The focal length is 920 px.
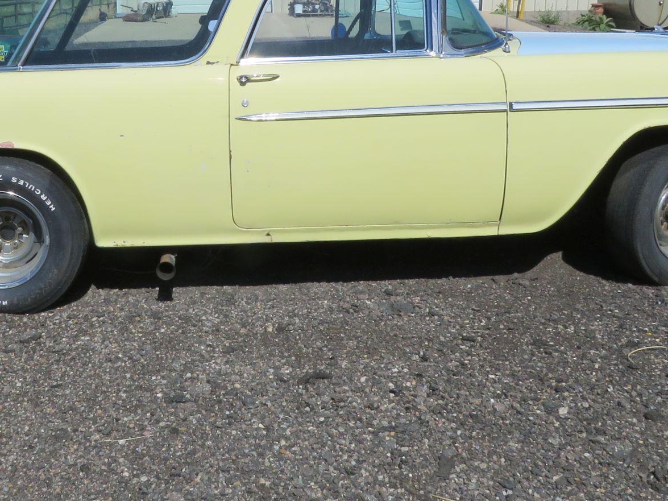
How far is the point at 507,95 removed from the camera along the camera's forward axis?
4200 mm

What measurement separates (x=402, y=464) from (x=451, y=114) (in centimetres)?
174

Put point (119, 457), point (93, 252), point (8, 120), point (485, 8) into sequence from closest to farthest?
1. point (119, 457)
2. point (8, 120)
3. point (93, 252)
4. point (485, 8)

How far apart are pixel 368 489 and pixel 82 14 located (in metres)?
2.54

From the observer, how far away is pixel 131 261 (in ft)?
16.2

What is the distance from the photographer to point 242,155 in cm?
404

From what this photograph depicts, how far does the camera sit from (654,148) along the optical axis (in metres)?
4.52

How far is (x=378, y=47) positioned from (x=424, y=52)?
212 mm

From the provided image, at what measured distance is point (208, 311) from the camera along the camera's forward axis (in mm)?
4239

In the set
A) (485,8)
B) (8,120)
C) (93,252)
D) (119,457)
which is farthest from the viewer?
(485,8)

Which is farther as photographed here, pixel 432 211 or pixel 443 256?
pixel 443 256

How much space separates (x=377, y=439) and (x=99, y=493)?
36.9 inches

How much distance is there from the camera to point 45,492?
279cm

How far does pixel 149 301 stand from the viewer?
4.36m

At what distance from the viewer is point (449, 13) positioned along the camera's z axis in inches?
173

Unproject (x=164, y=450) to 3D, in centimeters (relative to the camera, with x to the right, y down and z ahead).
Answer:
(-57, 66, 305)

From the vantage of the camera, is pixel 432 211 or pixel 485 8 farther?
pixel 485 8

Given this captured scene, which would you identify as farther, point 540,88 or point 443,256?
point 443,256

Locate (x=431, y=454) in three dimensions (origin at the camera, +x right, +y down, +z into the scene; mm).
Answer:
(306, 655, 3093)

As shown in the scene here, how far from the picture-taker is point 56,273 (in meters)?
4.09

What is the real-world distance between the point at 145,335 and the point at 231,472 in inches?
46.3

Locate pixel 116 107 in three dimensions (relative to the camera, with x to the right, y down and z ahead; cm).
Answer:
(-96, -63, 397)

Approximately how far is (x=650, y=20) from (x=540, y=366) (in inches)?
597
